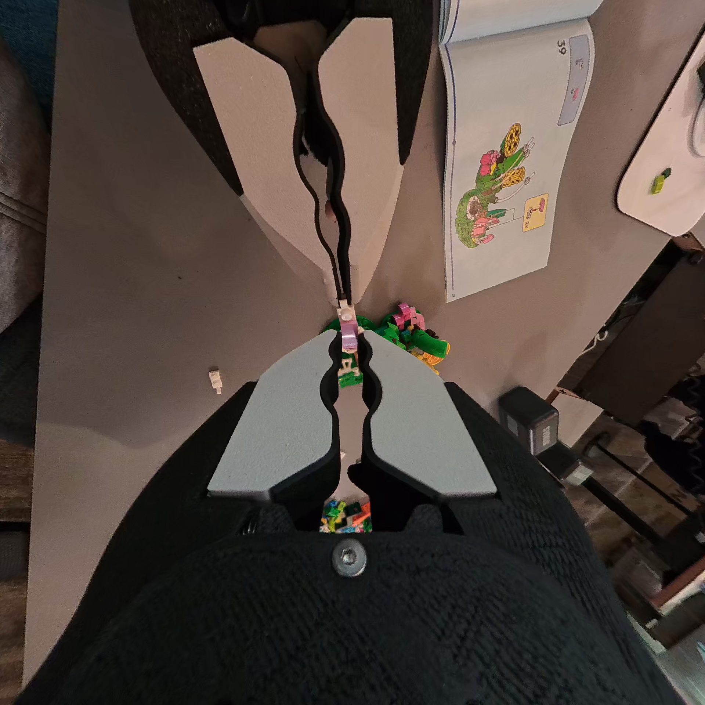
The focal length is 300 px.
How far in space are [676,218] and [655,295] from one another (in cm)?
14.0

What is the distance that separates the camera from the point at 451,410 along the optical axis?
8.5 cm

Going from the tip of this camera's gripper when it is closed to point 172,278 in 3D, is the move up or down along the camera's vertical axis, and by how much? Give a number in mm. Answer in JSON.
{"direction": "up", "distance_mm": 46}

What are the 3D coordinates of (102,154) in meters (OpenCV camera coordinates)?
(-0.147, -0.117, 0.174)

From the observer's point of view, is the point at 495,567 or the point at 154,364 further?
the point at 154,364

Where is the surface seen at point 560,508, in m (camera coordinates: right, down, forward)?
(0.043, 0.032, 0.061)

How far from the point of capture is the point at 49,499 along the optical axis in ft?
0.877

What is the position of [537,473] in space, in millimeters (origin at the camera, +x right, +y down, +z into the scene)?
(42, 28, 68)

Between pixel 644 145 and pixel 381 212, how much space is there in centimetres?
35.6

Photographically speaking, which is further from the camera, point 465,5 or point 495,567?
point 465,5

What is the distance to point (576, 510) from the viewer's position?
2922mm

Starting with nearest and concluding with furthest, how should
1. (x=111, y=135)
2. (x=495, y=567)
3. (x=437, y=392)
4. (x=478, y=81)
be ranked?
(x=495, y=567) < (x=437, y=392) < (x=111, y=135) < (x=478, y=81)

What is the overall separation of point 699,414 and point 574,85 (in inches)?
62.98

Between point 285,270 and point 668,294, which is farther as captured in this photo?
point 668,294

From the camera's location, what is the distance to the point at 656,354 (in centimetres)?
44.5

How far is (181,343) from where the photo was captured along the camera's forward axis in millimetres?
241

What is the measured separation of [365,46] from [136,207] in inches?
6.80

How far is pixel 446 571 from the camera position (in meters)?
0.048

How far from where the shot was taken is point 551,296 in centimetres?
35.3

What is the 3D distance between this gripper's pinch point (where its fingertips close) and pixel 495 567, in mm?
108

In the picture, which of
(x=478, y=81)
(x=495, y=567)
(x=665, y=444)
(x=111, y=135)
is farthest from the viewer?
(x=665, y=444)

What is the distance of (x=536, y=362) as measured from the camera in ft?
1.329

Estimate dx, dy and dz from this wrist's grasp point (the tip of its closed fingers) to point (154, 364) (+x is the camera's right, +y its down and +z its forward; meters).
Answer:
(-0.162, 0.018, 0.097)

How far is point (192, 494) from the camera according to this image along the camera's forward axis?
2.48 inches

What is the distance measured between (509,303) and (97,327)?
38.6 cm

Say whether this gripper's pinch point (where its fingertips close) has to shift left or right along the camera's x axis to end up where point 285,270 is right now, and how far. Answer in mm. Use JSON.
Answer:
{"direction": "left", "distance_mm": 54}

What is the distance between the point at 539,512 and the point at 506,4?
29.7 centimetres
